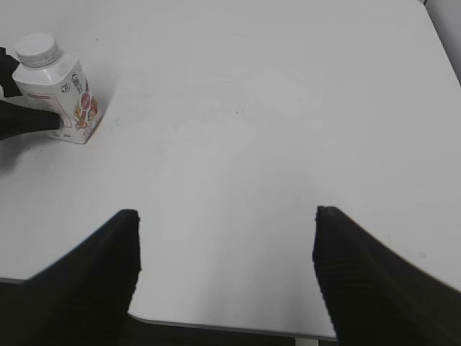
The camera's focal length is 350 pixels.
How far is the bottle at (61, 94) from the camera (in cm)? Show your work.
True size ≈ 13.0 cm
Edge pixels: (25, 37), (88, 137)
Apparent size = √((88 − 25)² + (137 − 37)²) = 118 px
Distance = focal length × true size ÷ apparent size = 350 × 13.0 ÷ 118 = 38.6 cm
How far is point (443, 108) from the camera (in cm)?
49.8
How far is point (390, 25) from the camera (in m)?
0.614
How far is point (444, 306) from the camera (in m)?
0.066
